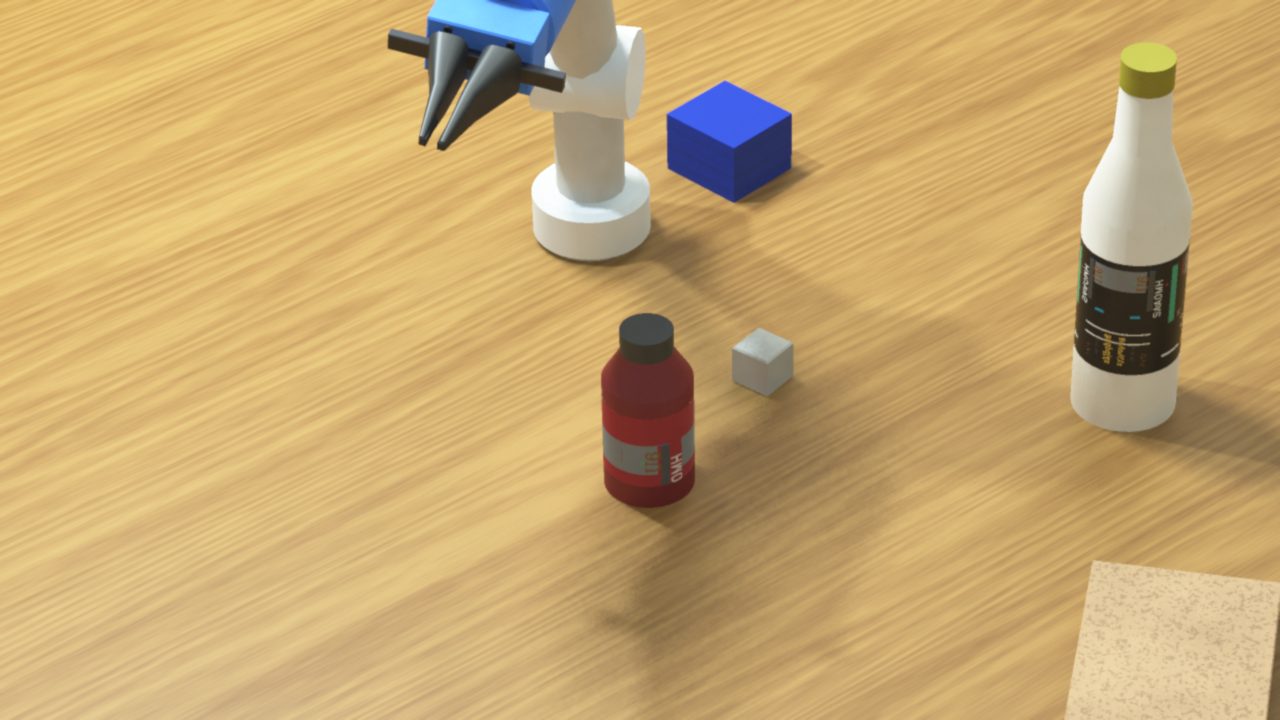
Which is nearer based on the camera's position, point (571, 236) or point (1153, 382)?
point (1153, 382)

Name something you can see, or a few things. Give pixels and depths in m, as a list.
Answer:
- block (762, 361): 2.123 m

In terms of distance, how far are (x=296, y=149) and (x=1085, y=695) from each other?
709 mm

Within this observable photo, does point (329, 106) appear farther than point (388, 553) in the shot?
Yes

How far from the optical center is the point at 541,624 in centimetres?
197.8

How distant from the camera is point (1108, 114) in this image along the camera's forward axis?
237.0 centimetres

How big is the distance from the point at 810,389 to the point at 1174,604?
0.287 meters

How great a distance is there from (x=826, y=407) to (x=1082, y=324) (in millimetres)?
156

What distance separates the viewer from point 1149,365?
2.078 m

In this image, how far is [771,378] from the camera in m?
2.131

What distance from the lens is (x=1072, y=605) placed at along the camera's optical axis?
1983mm

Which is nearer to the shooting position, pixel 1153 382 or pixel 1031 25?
pixel 1153 382

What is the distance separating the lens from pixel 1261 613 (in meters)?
1.944

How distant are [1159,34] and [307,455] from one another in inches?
27.14

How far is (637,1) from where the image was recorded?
8.178 feet

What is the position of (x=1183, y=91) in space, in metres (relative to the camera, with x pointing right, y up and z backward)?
(0.351, 0.173, -2.391)

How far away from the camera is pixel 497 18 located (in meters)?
1.909

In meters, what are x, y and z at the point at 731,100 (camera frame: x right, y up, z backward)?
(0.057, 0.162, -2.316)
